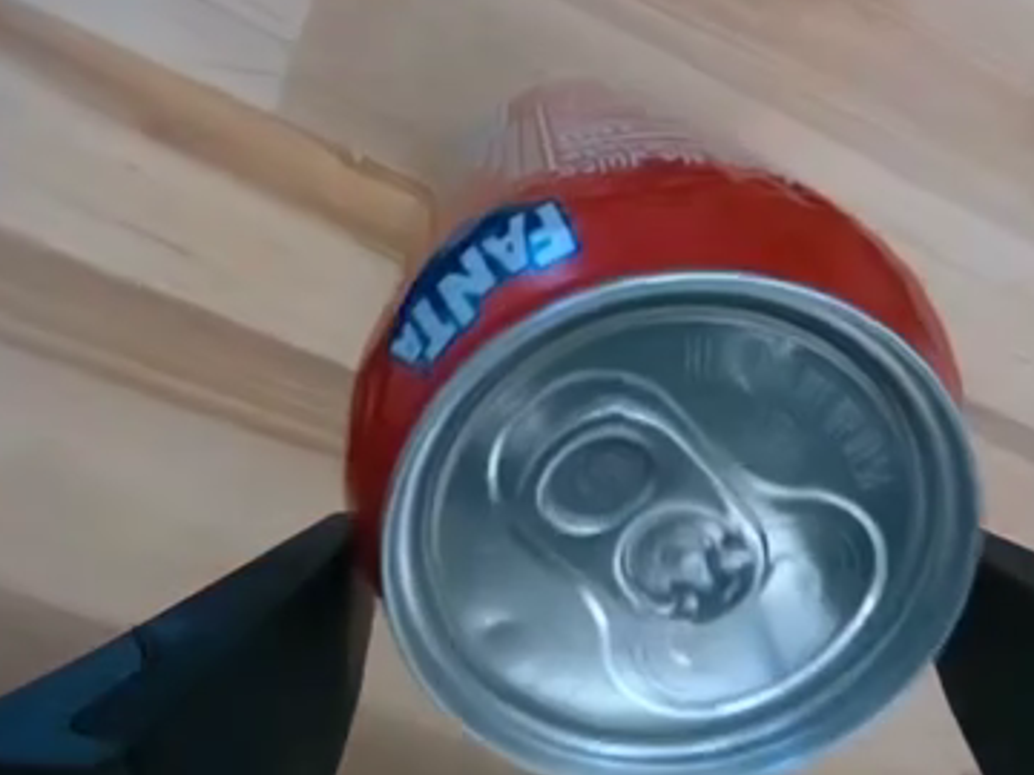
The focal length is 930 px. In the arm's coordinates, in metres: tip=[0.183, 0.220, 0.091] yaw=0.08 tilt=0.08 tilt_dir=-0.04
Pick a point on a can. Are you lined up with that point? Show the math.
Can: at (664, 503)
Spot straight below the gripper: (648, 554)
Error right in the image ≈ -0.003 m
Error up in the image ≈ 0.018 m
Image right, in the arm's axes = (cos(yaw), sin(yaw)) = (cos(0.08), sin(0.08)) = (0.997, 0.080)
Image up, in the arm's axes = (-sin(yaw), cos(yaw)) = (-0.080, 0.997)
Move = error right × image right + error up × image up = -0.003 × (0.997, 0.080) + 0.018 × (-0.080, 0.997) = (-0.004, 0.018) m
Goal = tip + move = (0.183, 0.220) + (-0.004, 0.018) = (0.179, 0.238) m
Length of the move = √((-0.004)² + 0.018²) = 0.018 m
Lined up (within 0.02 m)? 0.018 < 0.02, so yes
